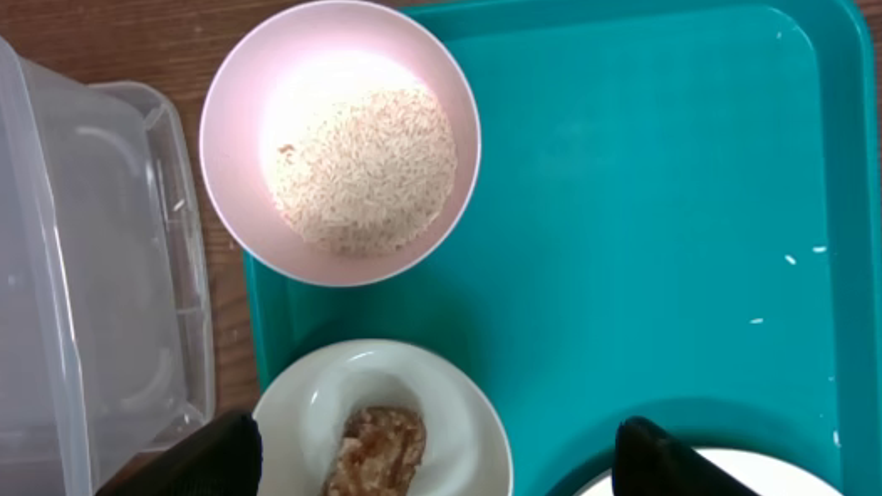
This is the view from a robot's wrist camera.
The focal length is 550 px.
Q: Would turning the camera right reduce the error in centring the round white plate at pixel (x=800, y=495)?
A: yes
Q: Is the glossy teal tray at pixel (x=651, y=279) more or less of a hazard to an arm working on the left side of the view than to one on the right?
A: less
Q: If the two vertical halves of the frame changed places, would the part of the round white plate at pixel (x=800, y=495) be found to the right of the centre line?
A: no
